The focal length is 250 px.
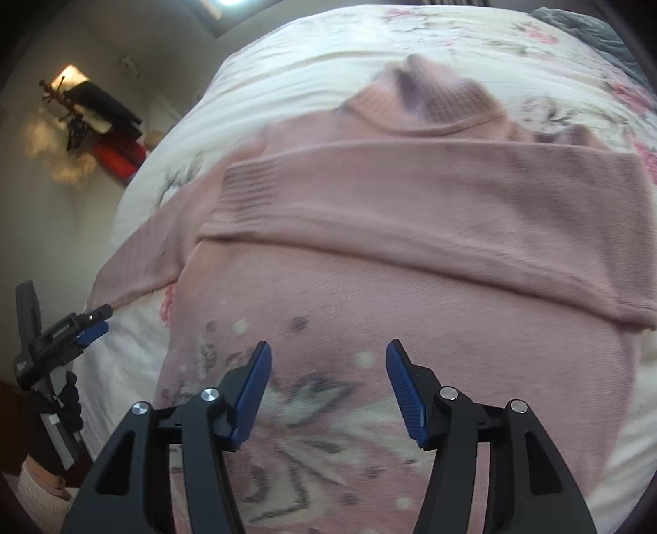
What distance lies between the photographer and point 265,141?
9.58 inches

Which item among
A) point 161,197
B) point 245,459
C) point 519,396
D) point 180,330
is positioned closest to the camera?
point 519,396

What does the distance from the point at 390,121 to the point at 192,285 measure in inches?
10.01

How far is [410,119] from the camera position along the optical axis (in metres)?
0.207

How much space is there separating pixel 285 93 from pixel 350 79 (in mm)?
99

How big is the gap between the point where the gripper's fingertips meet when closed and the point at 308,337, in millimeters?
53

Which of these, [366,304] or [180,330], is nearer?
[366,304]

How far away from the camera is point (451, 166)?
16.8 centimetres

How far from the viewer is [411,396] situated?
0.080m

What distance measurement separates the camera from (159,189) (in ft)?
1.100

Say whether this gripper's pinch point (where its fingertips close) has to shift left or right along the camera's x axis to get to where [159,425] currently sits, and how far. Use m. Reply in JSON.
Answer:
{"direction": "left", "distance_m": 0.057}

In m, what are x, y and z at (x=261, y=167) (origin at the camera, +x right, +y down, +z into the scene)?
(-0.065, -0.108, 0.220)

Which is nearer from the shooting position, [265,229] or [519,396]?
[519,396]

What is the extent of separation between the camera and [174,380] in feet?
0.645

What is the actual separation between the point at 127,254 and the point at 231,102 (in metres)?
0.328

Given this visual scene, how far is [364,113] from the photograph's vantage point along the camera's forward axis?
8.35 inches

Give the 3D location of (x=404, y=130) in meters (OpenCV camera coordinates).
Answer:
(0.072, -0.143, 0.204)

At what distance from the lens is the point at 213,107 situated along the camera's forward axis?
384mm

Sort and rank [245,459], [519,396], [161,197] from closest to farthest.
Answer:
[519,396] → [245,459] → [161,197]

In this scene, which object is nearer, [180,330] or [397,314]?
[397,314]

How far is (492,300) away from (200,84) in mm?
2420

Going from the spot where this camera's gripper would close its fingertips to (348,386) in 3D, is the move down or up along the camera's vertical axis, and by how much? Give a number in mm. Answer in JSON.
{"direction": "down", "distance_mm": 36}

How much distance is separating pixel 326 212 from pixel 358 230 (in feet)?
0.106

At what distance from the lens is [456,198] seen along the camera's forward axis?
168 mm

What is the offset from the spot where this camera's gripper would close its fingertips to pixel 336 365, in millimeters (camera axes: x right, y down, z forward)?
(4, 23, 39)

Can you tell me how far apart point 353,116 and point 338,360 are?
227mm

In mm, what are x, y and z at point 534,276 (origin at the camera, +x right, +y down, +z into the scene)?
(143, -2, 133)
